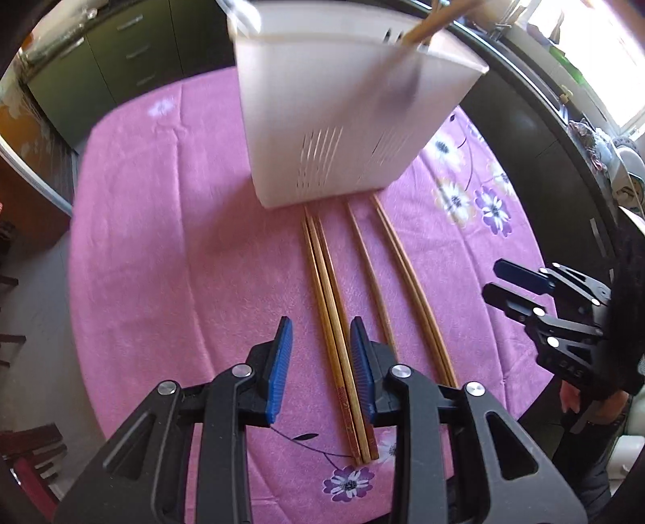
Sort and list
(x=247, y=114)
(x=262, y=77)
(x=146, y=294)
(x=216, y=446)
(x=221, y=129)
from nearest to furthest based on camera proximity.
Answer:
(x=216, y=446), (x=262, y=77), (x=247, y=114), (x=146, y=294), (x=221, y=129)

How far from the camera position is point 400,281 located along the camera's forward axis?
0.708 feet

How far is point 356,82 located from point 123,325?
0.25 meters

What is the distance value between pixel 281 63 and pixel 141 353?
0.23 meters

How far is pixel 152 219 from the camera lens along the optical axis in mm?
195

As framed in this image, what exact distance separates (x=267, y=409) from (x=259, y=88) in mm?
126

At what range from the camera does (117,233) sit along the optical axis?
0.605 feet

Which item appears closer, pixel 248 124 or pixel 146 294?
pixel 248 124

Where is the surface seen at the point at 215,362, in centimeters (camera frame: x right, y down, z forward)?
(-8.3, 7.8, 17.3)

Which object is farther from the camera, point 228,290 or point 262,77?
point 228,290

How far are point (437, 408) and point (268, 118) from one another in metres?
0.14

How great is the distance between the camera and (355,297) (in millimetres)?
206

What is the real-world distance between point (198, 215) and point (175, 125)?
141 mm

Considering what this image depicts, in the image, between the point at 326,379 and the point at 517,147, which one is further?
the point at 517,147

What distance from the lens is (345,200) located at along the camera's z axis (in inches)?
8.97

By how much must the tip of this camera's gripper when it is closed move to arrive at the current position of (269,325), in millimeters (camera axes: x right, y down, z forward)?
(-40, 13, 59)

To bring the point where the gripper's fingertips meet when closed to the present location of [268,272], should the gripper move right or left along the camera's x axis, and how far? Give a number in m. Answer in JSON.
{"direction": "left", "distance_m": 0.042}

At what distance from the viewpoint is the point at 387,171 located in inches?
7.90

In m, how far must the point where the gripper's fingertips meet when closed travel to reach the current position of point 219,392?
0.07

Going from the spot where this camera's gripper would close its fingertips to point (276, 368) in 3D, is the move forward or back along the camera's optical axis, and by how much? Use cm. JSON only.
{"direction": "back", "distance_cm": 4.1}

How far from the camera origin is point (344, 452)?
0.17 metres

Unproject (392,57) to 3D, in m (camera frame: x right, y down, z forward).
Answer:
(0.033, -0.095, 0.081)

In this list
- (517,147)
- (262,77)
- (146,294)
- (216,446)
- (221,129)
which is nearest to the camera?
(216,446)

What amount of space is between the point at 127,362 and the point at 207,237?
5.46 inches

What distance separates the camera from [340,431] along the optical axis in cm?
17.3

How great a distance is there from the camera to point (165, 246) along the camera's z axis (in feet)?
0.62

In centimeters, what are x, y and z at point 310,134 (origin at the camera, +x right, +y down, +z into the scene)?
(-0.6, -7.5, 12.9)
